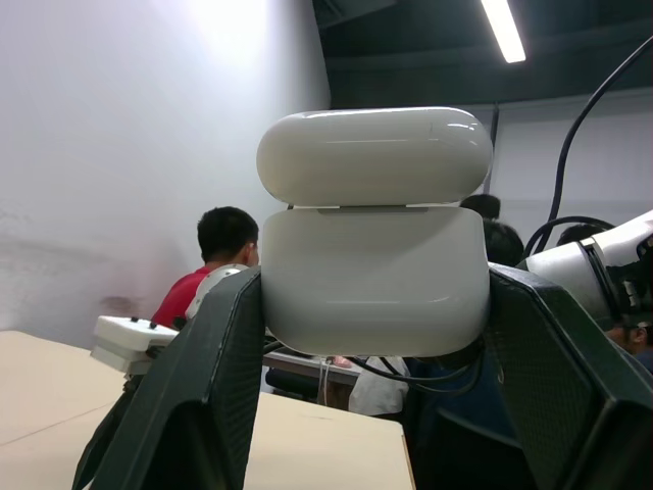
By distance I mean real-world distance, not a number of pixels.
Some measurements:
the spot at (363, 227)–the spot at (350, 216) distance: 0.4 cm
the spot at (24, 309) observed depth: 83.0 cm
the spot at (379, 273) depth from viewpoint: 8.9 cm
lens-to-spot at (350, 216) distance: 9.3 cm
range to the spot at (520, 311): 7.7 cm
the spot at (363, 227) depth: 9.2 cm
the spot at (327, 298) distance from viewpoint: 8.9 cm
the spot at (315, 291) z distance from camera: 8.9 cm
